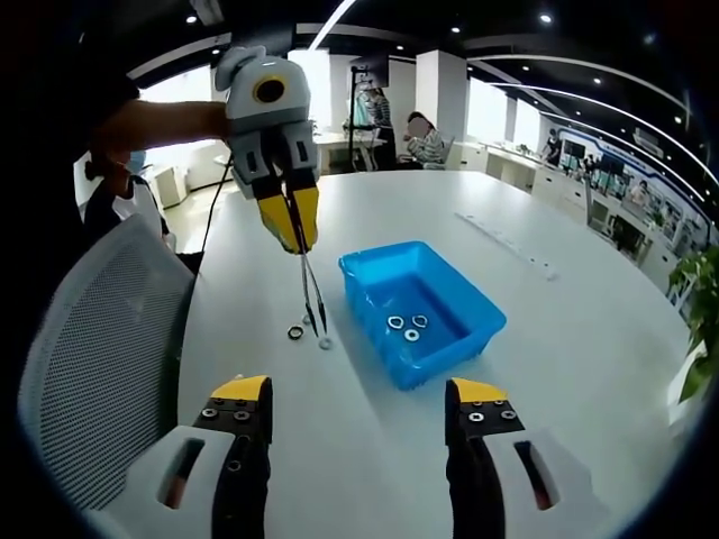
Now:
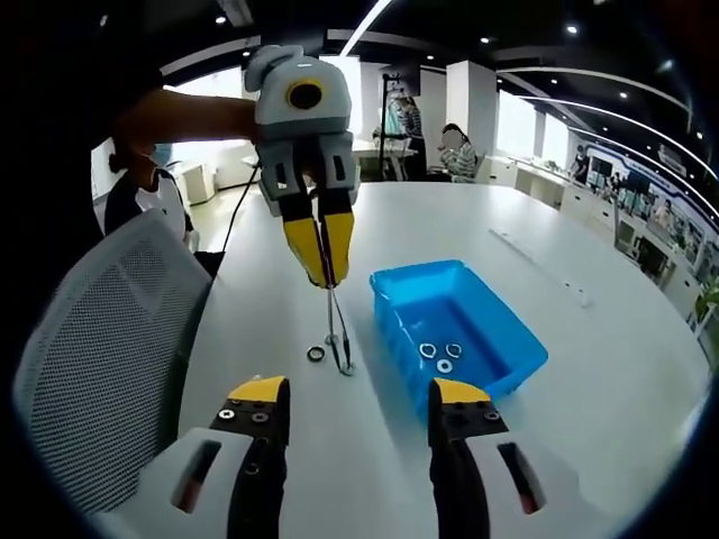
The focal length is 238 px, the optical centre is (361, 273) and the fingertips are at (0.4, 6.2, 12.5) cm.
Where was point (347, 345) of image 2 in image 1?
[323, 323]
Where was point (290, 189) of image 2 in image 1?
[261, 173]
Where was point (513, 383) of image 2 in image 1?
[477, 346]
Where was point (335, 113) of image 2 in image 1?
[296, 104]
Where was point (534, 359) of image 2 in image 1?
[492, 323]
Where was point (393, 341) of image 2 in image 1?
[363, 316]
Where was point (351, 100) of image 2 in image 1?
[310, 92]
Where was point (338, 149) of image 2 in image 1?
[301, 136]
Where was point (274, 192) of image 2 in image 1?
[247, 177]
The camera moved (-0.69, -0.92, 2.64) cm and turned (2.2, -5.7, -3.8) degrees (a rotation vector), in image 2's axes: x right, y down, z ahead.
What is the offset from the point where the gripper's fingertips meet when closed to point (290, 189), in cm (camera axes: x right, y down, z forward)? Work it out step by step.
Same point in image 1: (261, 173)
Lens distortion: too large to triangulate
Estimated depth ≈ 15.7 cm
Right of the camera ≈ -5.1 cm
Down from the camera ≈ -6.1 cm
Offset = (right, down, depth) − fingertips = (-5.1, -6.1, 15.7) − (0.4, 6.2, 12.5) = (-5.5, -12.3, 3.2) cm
Between the fingers? no
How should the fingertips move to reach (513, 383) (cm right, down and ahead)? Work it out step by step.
Same point in image 1: (477, 346)
Lens distortion: too large to triangulate
Estimated depth ≈ 14.0 cm
Right of the camera ≈ 11.6 cm
Down from the camera ≈ 8.4 cm
Offset = (right, down, depth) − fingertips = (11.6, 8.4, 14.0) − (0.4, 6.2, 12.5) = (11.2, 2.2, 1.5) cm
Between the fingers? no
